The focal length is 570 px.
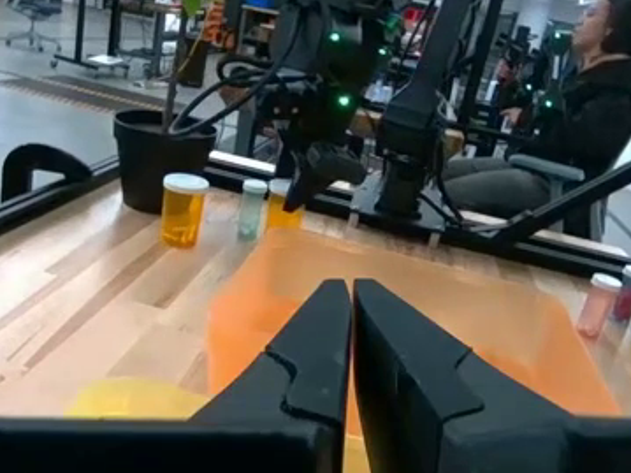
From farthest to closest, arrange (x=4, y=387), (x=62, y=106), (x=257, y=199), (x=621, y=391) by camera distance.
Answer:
(x=62, y=106) → (x=257, y=199) → (x=621, y=391) → (x=4, y=387)

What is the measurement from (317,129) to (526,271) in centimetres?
36.3

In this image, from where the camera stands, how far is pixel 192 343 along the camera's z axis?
1.453ft

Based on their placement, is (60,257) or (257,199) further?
(257,199)

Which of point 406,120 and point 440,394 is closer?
point 440,394

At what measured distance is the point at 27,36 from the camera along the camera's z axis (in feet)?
17.104

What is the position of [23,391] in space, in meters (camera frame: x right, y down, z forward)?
(-0.184, 0.097, 0.358)

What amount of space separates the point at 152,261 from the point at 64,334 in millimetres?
148

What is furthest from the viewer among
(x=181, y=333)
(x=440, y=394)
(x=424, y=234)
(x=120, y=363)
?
(x=424, y=234)

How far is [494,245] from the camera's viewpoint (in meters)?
0.771

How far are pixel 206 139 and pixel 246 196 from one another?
3.20 inches

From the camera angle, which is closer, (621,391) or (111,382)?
(111,382)

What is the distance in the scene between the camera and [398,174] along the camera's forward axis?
0.768 metres

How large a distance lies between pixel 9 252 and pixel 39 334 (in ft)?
0.469

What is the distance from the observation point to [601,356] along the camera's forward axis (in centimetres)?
56.2

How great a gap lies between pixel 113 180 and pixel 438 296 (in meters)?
0.442

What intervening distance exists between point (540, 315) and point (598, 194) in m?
0.298

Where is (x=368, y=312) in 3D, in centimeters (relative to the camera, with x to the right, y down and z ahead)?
(0.8, 1.2, 8.9)

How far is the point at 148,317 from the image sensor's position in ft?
1.521

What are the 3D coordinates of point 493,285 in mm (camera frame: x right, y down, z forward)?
(158, 43, 514)

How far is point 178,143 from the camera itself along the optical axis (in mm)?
632

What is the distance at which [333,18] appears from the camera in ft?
1.706

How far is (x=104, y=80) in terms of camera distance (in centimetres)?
534.8
